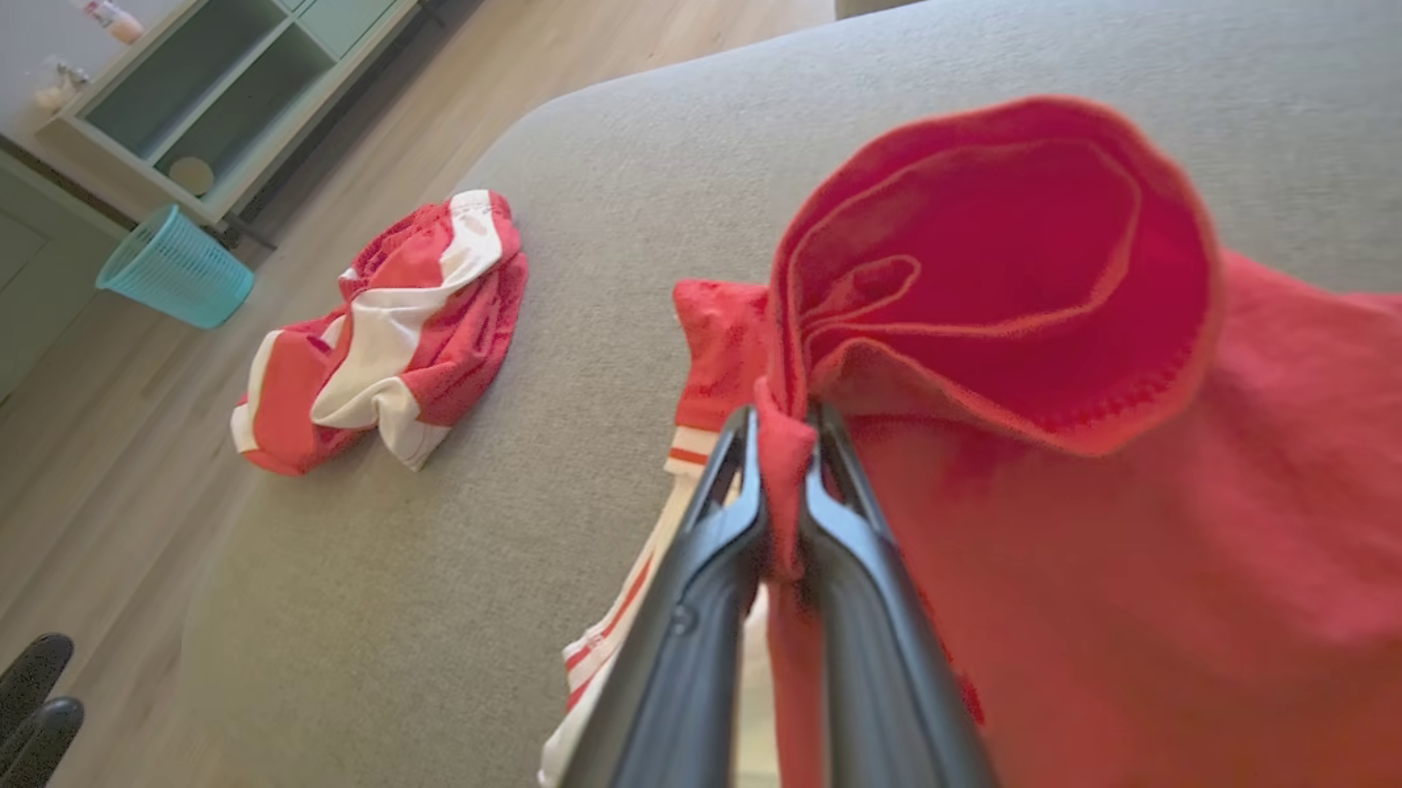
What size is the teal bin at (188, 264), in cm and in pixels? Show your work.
Actual span: about 21.4 cm
Opposite edges: (151, 307), (212, 237)
Apparent span = sqrt((212 - 151)^2 + (307 - 237)^2) = 93 px
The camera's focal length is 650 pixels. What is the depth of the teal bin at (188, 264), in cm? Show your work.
Depth = focal length * actual span / apparent span = 650 * 21.4 / 93 = 149.6 cm
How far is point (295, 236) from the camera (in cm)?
177.5
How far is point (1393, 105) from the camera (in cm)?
18.7
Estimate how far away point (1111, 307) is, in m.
0.121
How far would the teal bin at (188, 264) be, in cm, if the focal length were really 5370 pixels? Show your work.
Depth = focal length * actual span / apparent span = 5370 * 21.4 / 93 = 1235.7 cm
